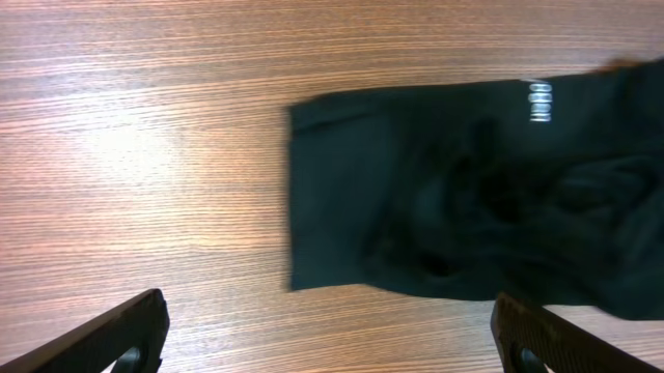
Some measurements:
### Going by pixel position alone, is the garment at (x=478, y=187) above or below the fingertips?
above

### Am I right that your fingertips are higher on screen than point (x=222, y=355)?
yes

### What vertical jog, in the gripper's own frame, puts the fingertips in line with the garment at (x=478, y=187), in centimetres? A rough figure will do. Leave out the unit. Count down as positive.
+6

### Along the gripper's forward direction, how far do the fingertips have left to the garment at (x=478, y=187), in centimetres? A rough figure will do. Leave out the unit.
20

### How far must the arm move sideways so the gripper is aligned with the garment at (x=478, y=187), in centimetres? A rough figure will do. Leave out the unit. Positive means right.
+13

